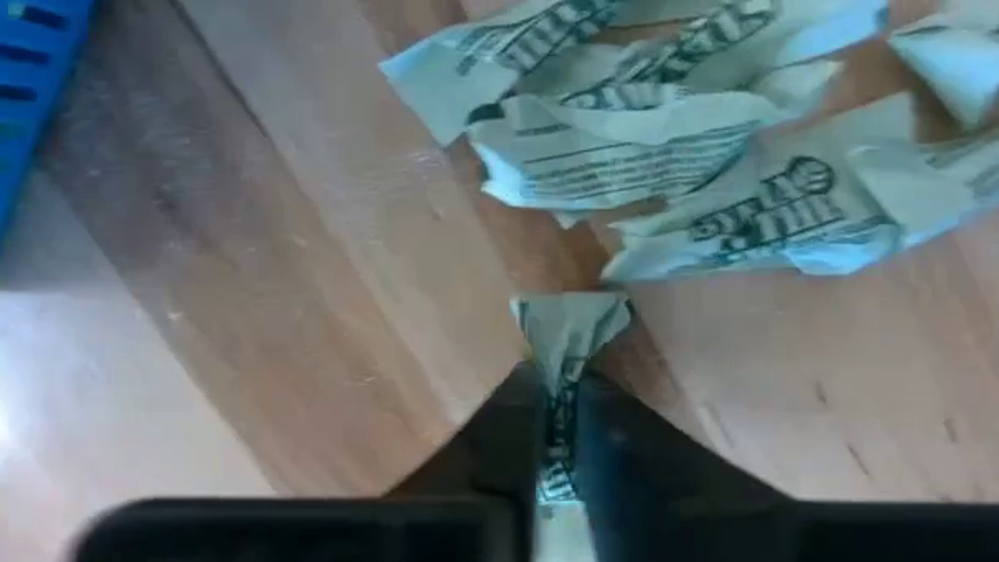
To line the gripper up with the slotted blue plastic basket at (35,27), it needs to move 84 mm to the left.
